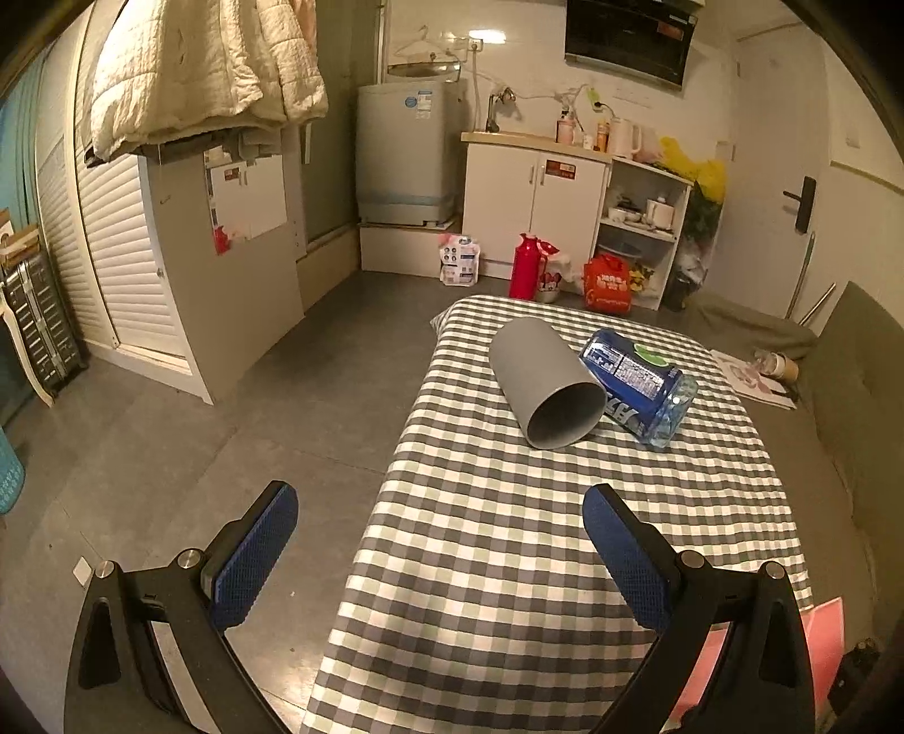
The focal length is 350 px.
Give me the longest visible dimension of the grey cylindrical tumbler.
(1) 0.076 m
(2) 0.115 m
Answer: (2) 0.115 m
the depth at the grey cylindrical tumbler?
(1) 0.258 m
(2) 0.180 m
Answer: (1) 0.258 m
